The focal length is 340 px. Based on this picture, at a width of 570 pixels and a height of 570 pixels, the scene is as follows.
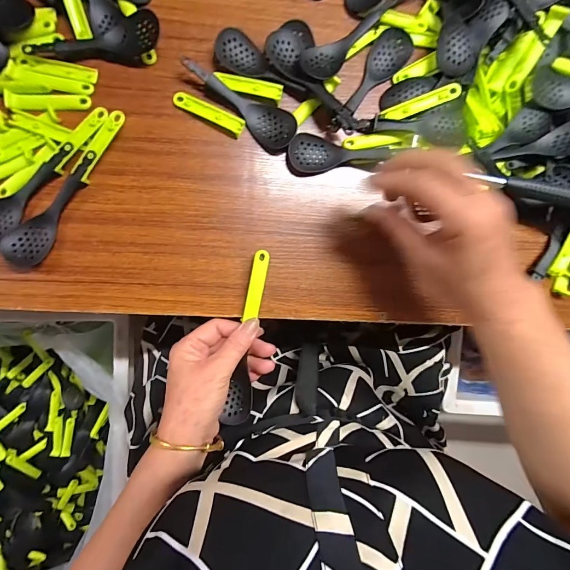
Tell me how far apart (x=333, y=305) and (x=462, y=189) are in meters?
0.16

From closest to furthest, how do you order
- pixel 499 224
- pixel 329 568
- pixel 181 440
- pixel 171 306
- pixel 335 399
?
1. pixel 329 568
2. pixel 499 224
3. pixel 181 440
4. pixel 171 306
5. pixel 335 399

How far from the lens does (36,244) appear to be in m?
0.31

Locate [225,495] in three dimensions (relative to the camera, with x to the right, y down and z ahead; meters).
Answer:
(-0.039, 0.134, 0.215)

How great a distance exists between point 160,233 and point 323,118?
0.21m

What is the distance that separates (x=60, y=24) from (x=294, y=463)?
455mm

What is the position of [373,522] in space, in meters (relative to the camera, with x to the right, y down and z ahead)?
(0.048, 0.133, 0.196)

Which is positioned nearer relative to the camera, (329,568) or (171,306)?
(329,568)

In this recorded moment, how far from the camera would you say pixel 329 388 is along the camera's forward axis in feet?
1.27

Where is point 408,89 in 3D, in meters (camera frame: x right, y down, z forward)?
(0.128, -0.204, 0.356)

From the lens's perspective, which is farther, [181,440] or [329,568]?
[181,440]

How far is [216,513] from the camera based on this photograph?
204mm

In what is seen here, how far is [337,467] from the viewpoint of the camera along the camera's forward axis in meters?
0.23

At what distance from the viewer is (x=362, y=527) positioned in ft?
0.63

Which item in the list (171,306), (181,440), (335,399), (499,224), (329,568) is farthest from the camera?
(335,399)

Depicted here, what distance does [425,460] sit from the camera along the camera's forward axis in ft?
0.78

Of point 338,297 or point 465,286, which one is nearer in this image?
point 465,286

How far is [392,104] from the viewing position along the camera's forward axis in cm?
36.3

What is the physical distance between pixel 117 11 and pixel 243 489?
0.44 metres

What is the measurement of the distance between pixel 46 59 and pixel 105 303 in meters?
0.25

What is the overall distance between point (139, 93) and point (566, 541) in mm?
471

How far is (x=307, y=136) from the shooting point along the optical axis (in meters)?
0.35

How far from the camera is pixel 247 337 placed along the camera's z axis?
0.33 metres
